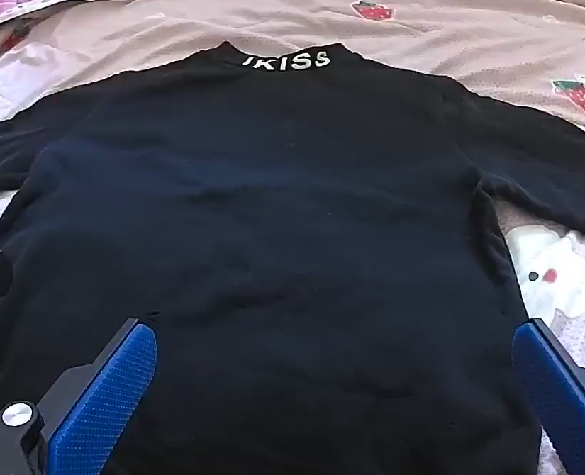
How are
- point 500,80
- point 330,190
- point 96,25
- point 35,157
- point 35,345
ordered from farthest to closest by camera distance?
point 96,25 > point 500,80 > point 35,157 > point 330,190 > point 35,345

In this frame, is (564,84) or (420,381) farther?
(564,84)

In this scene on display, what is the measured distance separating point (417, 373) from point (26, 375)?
0.253m

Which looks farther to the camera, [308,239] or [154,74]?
[154,74]

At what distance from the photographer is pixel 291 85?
0.418 metres

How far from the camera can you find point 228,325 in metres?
0.264

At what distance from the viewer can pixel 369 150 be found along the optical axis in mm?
354

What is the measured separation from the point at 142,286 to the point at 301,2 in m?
0.452

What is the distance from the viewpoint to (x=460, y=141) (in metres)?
0.353

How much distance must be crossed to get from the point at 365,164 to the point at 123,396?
0.284 metres

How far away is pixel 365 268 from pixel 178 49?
0.378 metres

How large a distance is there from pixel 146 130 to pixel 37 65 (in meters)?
0.292

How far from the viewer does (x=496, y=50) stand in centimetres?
45.5

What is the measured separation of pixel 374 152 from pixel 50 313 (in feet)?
0.921

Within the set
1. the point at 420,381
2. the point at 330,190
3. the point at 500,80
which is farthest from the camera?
the point at 500,80

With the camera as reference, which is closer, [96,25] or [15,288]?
[15,288]

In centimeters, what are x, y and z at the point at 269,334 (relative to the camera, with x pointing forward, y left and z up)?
(25.9, 1.4, -5.8)

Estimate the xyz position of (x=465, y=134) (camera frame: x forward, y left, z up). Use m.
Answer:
(0.358, -0.153, 0.091)

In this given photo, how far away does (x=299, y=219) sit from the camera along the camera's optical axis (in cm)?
31.3

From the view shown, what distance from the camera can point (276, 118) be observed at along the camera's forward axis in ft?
1.272

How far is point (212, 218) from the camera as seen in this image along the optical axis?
0.317 metres

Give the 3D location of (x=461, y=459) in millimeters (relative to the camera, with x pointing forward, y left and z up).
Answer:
(205, -90, -124)

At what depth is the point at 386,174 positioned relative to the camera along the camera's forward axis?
33.7 cm
